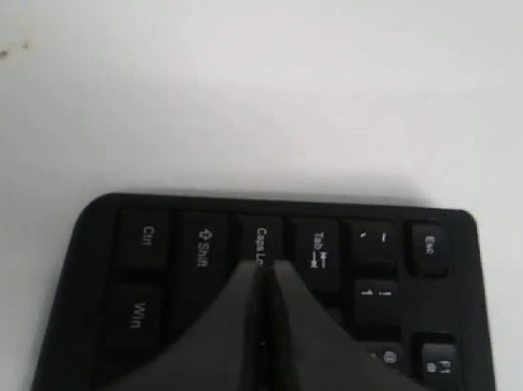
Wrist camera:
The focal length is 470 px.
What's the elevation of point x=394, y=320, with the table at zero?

1.9 cm

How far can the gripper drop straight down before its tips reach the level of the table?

4.5 cm

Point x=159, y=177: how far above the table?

0.0 cm

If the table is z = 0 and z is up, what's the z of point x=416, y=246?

2.0 cm

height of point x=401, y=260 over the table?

1.7 cm

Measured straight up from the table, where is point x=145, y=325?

1.7 cm

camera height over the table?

16.9 cm

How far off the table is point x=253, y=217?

1.8 cm

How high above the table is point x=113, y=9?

0.0 cm

